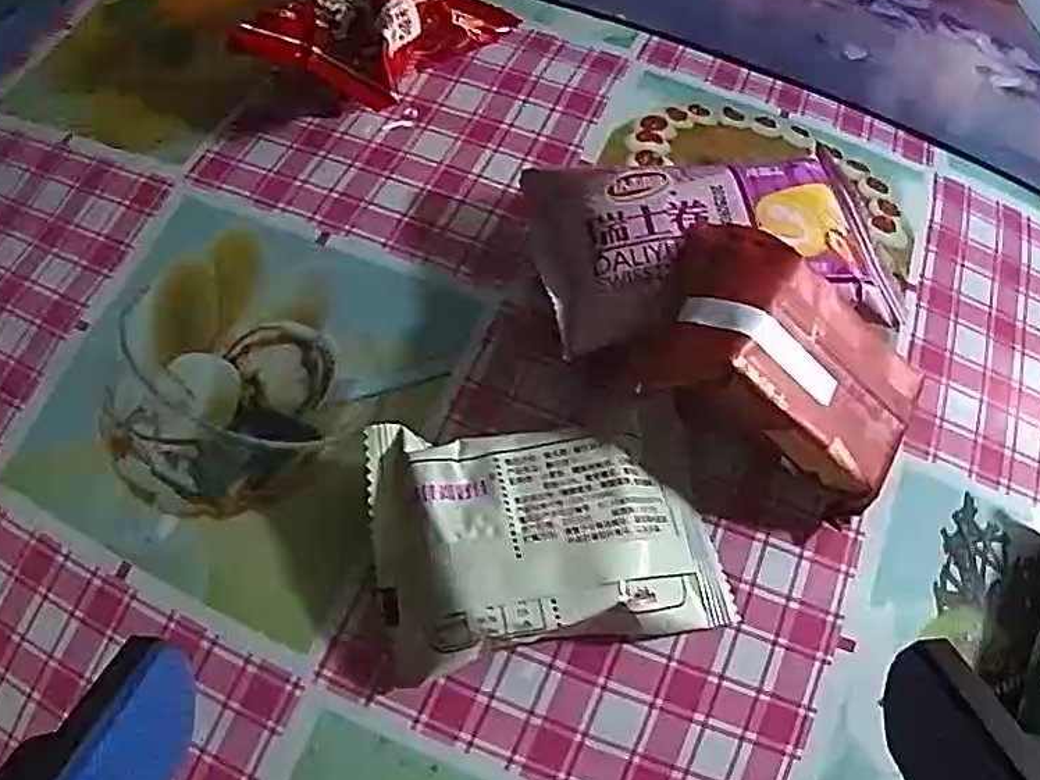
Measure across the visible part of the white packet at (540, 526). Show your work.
Real span: about 8.1 cm
Edge pixels: (375, 558), (682, 499)
Span in the image = sqrt((682 - 375)^2 + (558 - 499)^2) = 313 px
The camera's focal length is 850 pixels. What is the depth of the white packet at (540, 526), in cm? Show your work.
Distance from the camera = focal length * real span / span in the image = 850 * 8.1 / 313 = 22.0 cm
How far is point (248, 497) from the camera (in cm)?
22.5
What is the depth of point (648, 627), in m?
0.206
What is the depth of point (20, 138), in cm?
28.6
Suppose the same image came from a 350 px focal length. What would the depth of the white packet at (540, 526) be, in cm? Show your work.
Distance from the camera = focal length * real span / span in the image = 350 * 8.1 / 313 = 9.1 cm
